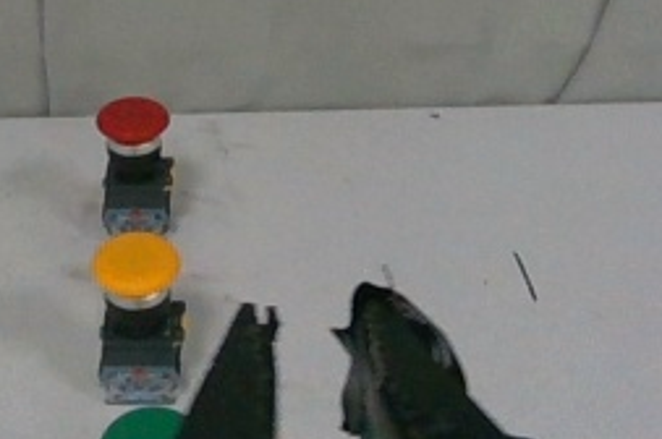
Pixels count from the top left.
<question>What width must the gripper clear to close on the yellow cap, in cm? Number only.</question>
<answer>3.7</answer>
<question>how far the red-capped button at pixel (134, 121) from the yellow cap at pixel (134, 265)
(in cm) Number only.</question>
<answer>11.5</answer>
